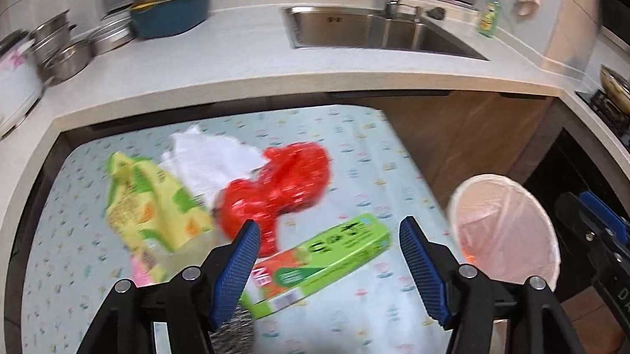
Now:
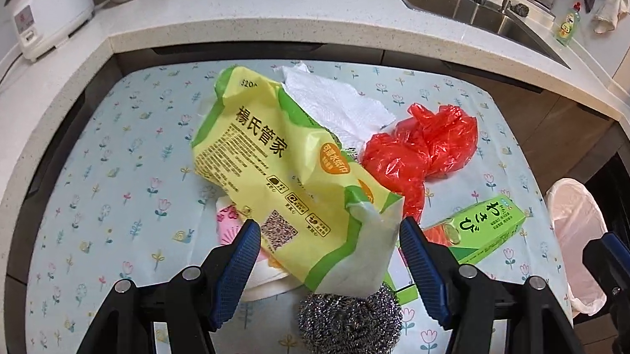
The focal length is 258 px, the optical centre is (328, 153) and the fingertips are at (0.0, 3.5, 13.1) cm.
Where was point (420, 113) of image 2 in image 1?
[272, 154]
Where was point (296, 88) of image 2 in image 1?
[180, 152]
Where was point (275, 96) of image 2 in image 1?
[140, 169]
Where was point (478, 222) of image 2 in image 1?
[332, 243]
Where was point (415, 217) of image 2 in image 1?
[266, 246]
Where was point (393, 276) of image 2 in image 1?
[248, 294]
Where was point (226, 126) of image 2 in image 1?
[121, 192]
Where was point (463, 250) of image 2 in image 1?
[310, 270]
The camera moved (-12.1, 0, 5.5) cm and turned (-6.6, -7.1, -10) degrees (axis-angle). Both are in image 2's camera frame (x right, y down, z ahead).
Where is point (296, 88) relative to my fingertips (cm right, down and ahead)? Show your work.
Match in image 1: (180, 152)
Lens distortion: too large to triangulate
Estimated depth ≈ 27.6 cm
Right of the camera ≈ -3.5 cm
Down from the camera ≈ -7.1 cm
Offset = (right, down, depth) - fingertips = (-3.5, -7.1, 27.6) - (0.0, 3.5, 13.1) = (-3.5, -10.6, 14.5) cm
Between the fingers? no
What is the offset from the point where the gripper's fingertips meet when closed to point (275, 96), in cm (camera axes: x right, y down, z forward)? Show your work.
Match in image 1: (140, 169)
Lens distortion: too large to triangulate
Estimated depth ≈ 15.2 cm
Right of the camera ≈ -3.2 cm
Down from the camera ≈ -3.5 cm
Offset = (right, down, depth) - fingertips = (-3.2, -3.5, 15.2) - (0.0, 3.5, 13.1) = (-3.2, -7.0, 2.1) cm
Between the fingers? no
